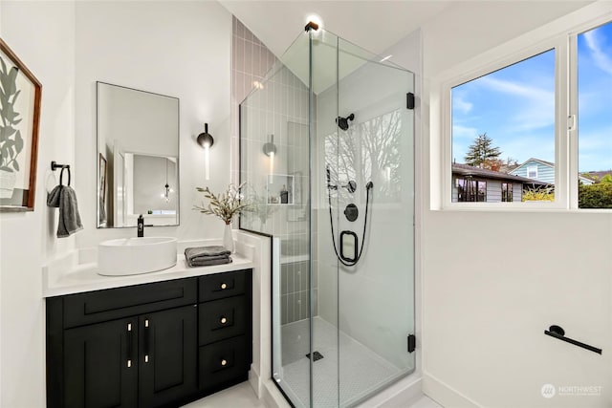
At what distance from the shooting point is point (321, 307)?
1.63m

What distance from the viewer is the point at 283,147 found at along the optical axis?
1.76m

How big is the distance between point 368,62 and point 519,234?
55.5 inches

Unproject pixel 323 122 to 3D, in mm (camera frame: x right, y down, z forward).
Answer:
(109, -500, 1569)

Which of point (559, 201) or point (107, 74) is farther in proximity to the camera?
point (107, 74)

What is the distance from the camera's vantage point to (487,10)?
1433mm

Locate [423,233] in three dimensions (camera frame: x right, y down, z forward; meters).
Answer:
(0.82, 0.21, 1.79)

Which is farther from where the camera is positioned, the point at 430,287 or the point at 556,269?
the point at 430,287

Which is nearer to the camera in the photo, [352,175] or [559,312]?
[559,312]

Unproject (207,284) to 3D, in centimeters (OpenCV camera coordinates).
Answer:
(-66, 54, 172)

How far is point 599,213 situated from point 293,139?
1.50 metres

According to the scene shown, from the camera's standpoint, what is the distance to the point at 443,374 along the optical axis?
1.67 meters

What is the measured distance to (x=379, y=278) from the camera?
188cm

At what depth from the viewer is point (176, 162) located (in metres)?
2.13

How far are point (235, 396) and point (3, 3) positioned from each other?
228 centimetres

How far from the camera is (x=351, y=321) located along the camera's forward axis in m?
1.87

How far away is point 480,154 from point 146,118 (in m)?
2.42

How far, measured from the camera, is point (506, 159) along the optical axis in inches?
58.8

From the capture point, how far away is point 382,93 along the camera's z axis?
183 cm

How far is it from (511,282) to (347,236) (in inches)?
36.7

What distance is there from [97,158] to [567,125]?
2849 millimetres
